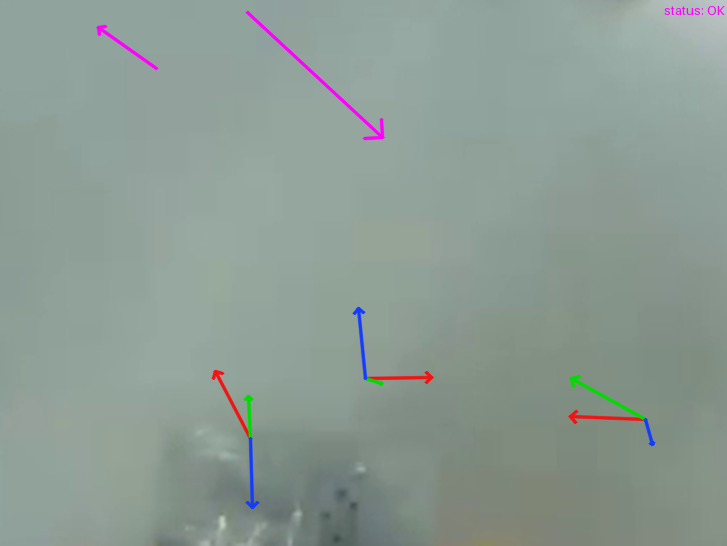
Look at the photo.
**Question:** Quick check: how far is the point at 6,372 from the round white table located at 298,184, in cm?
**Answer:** 9.3 cm

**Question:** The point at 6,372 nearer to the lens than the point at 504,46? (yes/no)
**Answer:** yes

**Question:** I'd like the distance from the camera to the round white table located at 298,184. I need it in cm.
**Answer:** 13.7 cm

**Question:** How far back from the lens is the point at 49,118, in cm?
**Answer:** 13.3 cm

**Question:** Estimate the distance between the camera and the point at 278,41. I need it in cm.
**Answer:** 14.4 cm

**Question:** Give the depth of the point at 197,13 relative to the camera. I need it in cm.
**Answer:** 14.4 cm

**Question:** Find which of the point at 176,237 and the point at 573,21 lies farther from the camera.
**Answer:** the point at 573,21

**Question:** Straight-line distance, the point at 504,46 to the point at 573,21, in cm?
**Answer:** 3.3 cm

